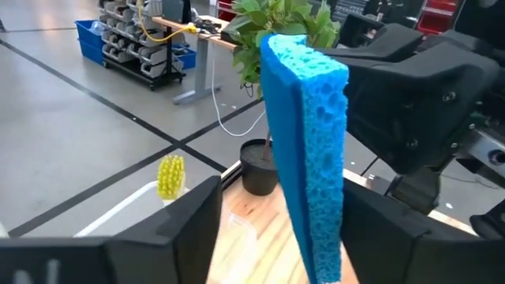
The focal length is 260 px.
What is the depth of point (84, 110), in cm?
235.3
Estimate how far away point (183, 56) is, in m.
3.209
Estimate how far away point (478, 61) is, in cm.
10.2
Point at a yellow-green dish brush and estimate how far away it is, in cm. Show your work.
Position in the image: (170, 170)
Edges: (158, 177), (184, 177)
Apparent span = 184 - 158 = 26 px
Real span ≈ 3.5 cm
Depth = focal length × real span / apparent span = 260 × 3.5 / 26 = 35.0 cm
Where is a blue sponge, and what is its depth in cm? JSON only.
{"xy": [304, 77], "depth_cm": 6.5}
